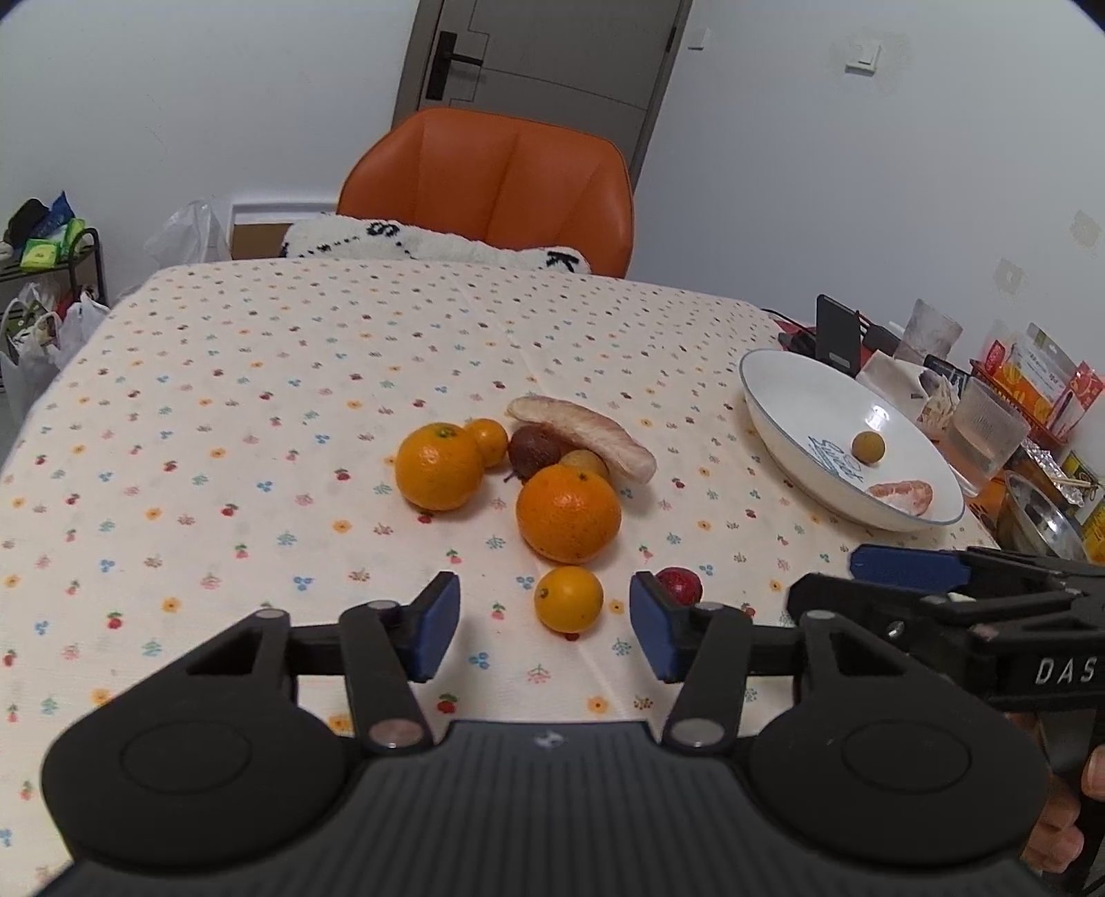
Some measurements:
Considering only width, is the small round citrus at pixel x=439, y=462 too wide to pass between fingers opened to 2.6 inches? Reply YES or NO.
NO.
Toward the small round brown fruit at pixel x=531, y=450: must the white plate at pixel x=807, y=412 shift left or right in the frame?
Left.
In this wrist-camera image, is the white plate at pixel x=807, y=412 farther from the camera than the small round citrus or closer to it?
Farther.
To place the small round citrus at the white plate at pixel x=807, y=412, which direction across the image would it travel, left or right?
Right.
